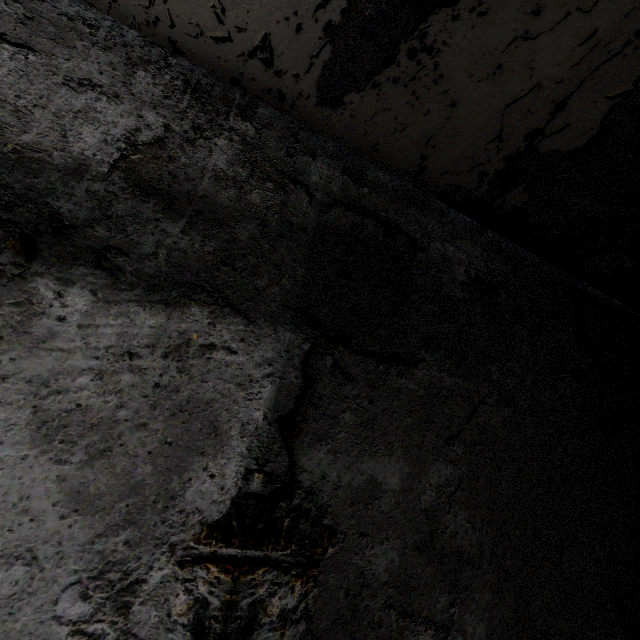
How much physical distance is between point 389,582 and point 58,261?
2602 mm

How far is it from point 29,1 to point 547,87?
11.1 feet

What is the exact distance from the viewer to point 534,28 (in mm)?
1896

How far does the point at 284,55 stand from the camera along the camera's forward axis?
2.26 metres

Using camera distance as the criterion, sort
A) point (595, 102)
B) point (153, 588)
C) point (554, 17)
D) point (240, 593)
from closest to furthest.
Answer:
point (153, 588) < point (240, 593) < point (554, 17) < point (595, 102)

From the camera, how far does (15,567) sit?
4.28ft

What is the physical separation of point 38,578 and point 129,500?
0.39 metres

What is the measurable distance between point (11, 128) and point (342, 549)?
3011mm

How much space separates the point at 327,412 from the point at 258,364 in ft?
1.78

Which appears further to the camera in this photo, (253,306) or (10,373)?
(253,306)

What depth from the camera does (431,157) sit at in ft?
9.12

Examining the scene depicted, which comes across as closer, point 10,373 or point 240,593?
point 10,373

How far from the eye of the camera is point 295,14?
2033 millimetres

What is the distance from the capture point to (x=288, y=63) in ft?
7.54

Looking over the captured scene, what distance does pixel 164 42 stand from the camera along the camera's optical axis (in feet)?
7.59

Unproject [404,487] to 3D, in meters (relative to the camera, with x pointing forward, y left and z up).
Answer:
(2.14, -0.56, -1.12)

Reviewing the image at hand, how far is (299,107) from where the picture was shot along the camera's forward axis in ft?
8.46

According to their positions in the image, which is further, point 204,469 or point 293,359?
point 293,359

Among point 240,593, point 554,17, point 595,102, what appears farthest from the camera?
point 595,102

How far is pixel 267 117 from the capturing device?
8.43 ft

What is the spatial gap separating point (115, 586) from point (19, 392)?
0.97m

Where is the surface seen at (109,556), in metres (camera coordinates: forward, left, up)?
(1.43, 0.94, -1.06)

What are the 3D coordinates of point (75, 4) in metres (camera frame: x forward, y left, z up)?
(2.14, 1.64, 2.11)
